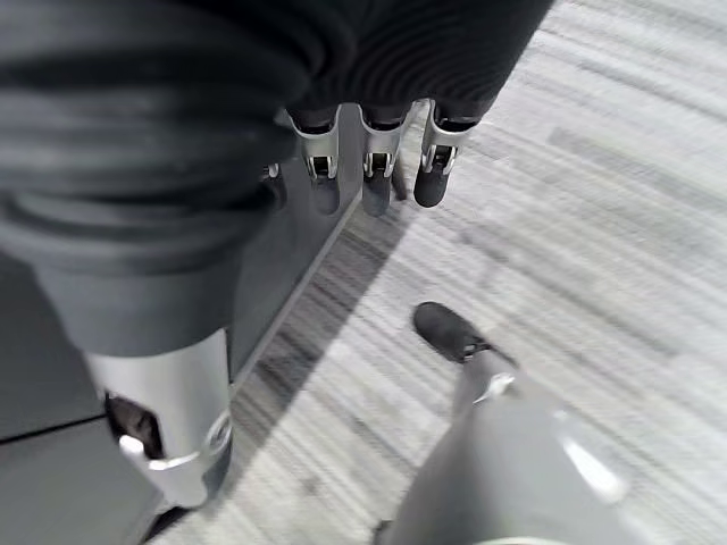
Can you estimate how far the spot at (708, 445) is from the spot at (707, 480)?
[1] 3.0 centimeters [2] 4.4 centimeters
2
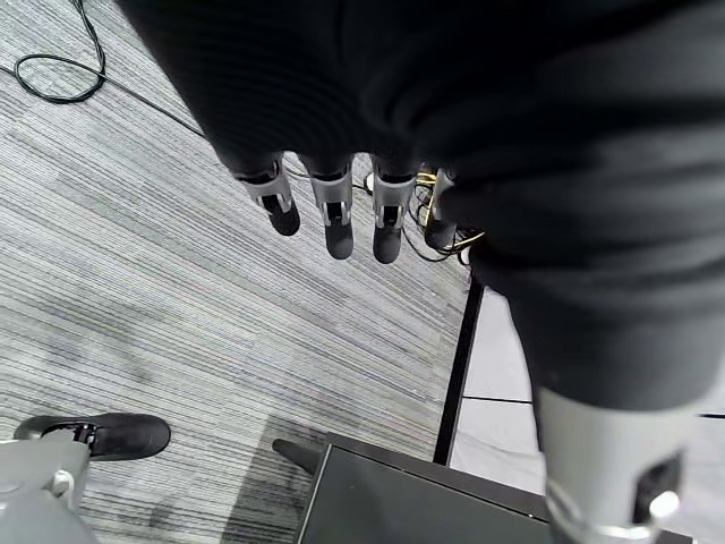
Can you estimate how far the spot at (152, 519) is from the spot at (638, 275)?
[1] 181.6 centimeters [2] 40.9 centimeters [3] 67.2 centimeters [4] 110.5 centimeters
3
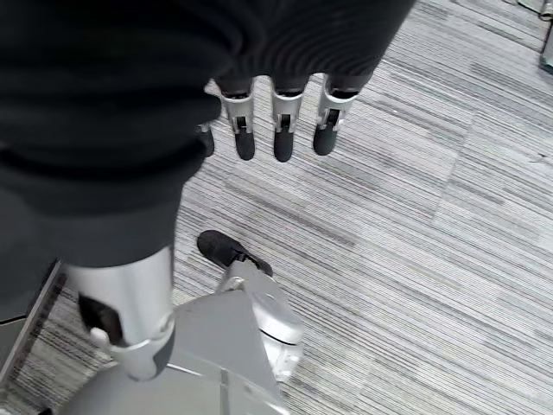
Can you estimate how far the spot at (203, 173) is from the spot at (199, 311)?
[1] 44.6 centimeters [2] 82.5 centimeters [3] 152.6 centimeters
1
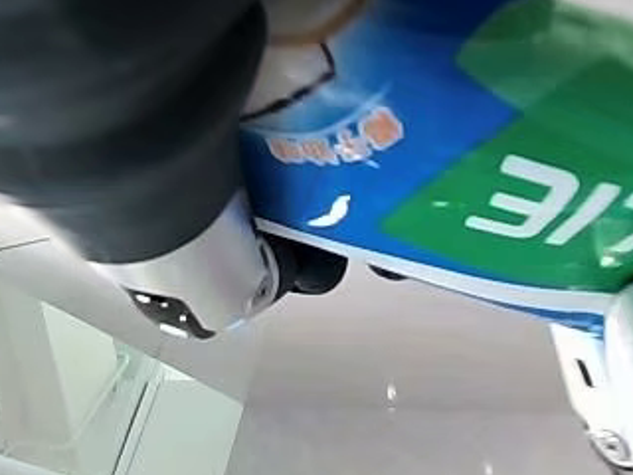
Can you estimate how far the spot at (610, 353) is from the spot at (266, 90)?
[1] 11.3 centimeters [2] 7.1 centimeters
2
